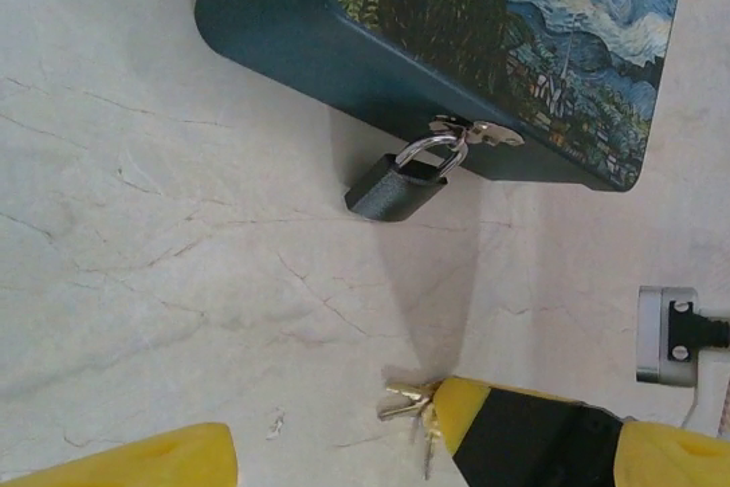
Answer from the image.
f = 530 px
alignment move for the padlock?
Answer: 0.9 cm left; 0.8 cm up
